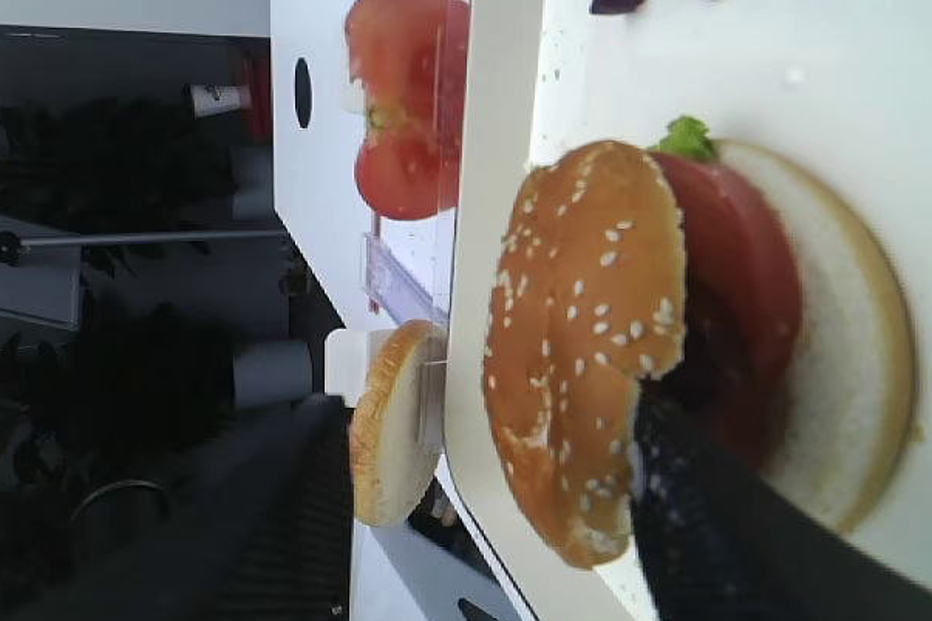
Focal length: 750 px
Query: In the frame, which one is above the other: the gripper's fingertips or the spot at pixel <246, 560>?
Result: the gripper's fingertips
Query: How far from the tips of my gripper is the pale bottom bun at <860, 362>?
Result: 3.0 inches
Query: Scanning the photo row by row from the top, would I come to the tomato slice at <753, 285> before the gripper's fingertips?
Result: yes
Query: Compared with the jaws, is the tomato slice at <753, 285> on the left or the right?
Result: right
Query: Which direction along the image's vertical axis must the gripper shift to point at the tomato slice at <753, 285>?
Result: up
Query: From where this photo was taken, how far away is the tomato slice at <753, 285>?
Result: 6.1 inches
